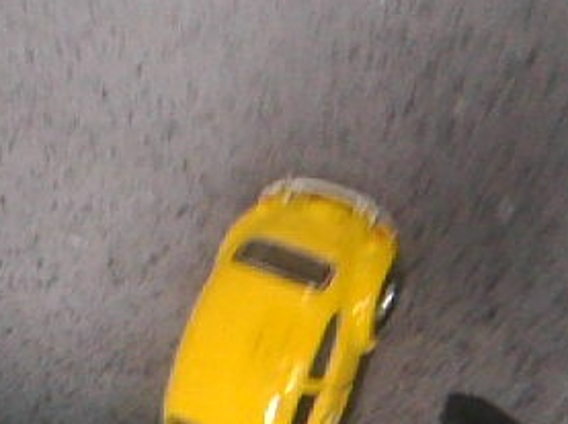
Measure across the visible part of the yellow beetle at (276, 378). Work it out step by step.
True size: about 4.5 cm
Opposite edges: (181, 346), (346, 403)
Size in the image = sqrt((346 - 181)^2 + (403 - 346)^2) = 175 px
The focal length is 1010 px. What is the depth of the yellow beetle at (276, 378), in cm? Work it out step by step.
Depth = focal length * true size / size in the image = 1010 * 4.5 / 175 = 26.0 cm
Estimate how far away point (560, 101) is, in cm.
25.9
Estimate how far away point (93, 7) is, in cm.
32.2
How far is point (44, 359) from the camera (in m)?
0.313
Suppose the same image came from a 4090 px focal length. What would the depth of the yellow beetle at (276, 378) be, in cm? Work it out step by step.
Depth = focal length * true size / size in the image = 4090 * 4.5 / 175 = 105.2 cm
